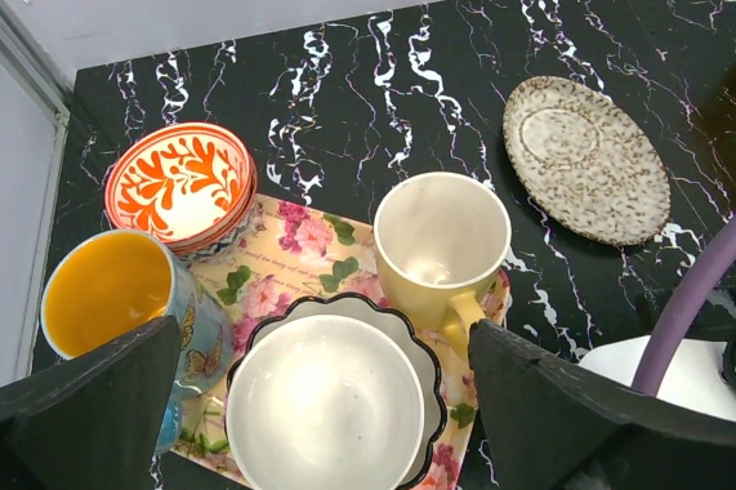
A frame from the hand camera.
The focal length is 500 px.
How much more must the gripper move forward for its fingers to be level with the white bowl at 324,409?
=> Something like 6.6 centimetres.
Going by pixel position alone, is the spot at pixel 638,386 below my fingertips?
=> Yes.
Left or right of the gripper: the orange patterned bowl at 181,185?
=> Going by the photo, left.
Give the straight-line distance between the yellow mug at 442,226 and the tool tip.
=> The yellow mug at 442,226 is 22.0 centimetres away.
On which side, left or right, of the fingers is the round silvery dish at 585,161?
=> Right.
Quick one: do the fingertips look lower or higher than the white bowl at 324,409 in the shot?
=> In the shot, the fingertips appear higher than the white bowl at 324,409.
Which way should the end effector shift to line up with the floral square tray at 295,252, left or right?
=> Left.
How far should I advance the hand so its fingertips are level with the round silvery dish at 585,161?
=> Around 26.1 centimetres to go.
